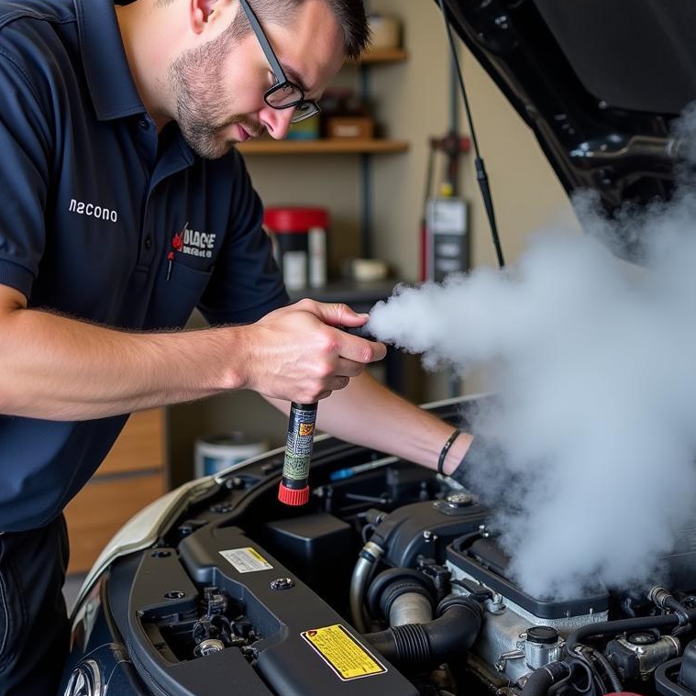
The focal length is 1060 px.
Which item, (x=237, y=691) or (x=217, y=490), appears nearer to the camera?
(x=237, y=691)

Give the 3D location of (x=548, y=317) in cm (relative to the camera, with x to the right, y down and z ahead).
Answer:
(31, -5, 162)

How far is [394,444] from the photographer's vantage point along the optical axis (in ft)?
5.99

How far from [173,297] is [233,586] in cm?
53

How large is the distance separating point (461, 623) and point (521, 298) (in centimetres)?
49

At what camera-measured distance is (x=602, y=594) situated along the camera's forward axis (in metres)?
1.38

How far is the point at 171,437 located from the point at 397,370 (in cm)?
109

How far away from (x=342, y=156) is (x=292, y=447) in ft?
11.9

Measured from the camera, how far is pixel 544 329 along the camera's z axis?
1.62 metres

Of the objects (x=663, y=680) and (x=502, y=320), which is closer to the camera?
(x=663, y=680)

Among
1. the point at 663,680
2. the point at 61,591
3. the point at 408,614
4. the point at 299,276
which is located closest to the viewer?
the point at 663,680

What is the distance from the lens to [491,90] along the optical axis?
390cm

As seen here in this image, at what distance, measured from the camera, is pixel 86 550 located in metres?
3.92

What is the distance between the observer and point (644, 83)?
1.76 meters

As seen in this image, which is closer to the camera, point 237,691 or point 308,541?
point 237,691

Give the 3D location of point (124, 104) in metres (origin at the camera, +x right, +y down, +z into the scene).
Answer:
(-0.33, -0.35, 1.56)

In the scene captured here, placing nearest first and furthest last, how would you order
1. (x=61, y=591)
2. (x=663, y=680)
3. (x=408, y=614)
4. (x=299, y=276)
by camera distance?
(x=663, y=680), (x=408, y=614), (x=61, y=591), (x=299, y=276)

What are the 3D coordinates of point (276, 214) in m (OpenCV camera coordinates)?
(-0.30, -0.56, 4.42)

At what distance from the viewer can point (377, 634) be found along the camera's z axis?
1.32 m

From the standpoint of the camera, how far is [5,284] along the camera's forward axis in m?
1.25

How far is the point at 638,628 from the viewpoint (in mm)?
1314

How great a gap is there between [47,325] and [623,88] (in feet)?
3.49

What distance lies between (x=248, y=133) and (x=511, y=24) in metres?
0.50
